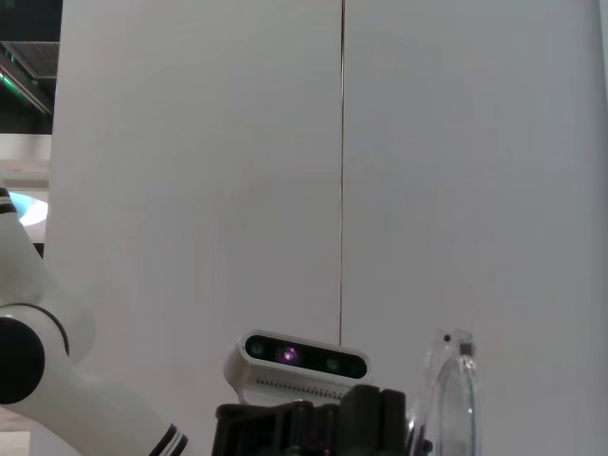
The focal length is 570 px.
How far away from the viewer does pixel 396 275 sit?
836 mm

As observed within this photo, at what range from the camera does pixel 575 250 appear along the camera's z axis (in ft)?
2.75

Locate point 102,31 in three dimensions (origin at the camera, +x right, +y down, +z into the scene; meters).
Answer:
(-0.309, -0.294, 0.863)

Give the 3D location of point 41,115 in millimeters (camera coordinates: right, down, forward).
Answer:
(-1627, -690, 3513)

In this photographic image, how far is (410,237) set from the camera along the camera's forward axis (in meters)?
0.84

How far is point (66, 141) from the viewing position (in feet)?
2.78

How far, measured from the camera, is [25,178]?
109.08 inches

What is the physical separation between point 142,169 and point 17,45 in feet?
10.40

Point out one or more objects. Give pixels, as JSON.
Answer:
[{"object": "glasses", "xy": [446, 399]}]

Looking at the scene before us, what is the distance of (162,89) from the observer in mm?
858

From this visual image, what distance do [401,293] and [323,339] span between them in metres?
0.13

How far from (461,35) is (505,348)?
0.47 metres

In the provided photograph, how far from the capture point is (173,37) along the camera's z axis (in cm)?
86.4

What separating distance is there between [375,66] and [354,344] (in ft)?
1.35

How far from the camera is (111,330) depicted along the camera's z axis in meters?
0.82
